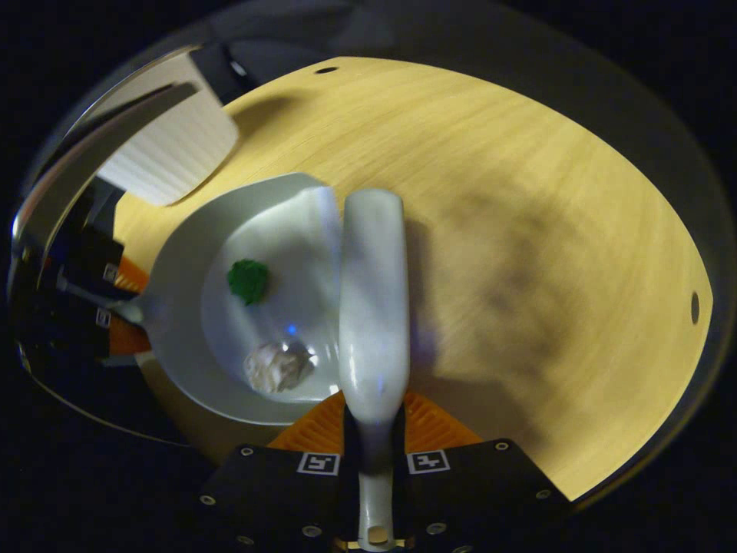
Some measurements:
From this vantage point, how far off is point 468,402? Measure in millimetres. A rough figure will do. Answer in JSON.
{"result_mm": 136}
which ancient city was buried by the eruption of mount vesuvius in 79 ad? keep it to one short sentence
pompeii was buried by that eruption, along with nearby towns like herculaneum.
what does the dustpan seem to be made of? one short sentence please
it looks like it's made of smooth, pale plastic.
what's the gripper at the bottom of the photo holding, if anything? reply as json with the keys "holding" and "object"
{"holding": true, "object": "pale brush with a long handle"}
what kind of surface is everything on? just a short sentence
it's a light, yellowish surface with a wood-grain look.
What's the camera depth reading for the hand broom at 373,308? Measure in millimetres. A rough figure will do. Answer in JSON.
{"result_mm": 110}
